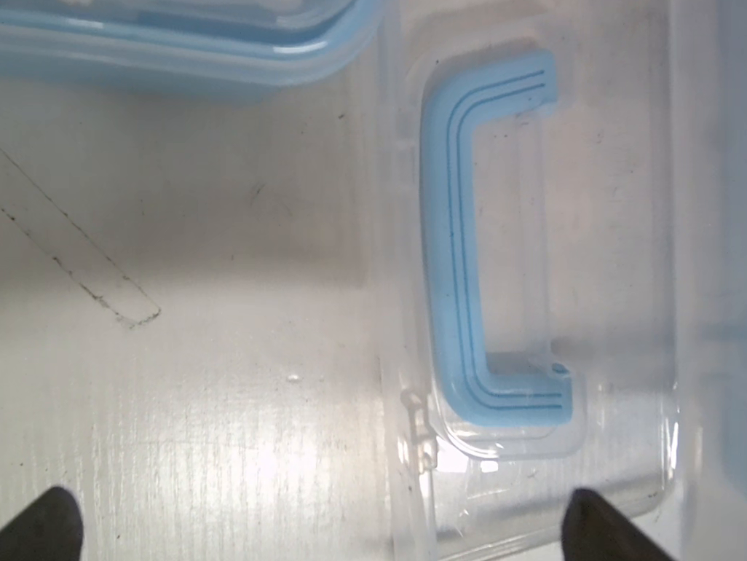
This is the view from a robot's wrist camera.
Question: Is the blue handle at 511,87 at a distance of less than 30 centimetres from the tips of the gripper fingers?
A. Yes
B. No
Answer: A. Yes

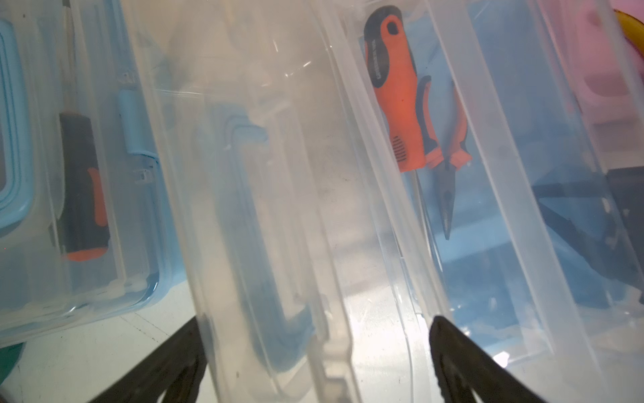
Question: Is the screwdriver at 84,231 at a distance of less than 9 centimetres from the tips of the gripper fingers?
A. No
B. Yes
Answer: A. No

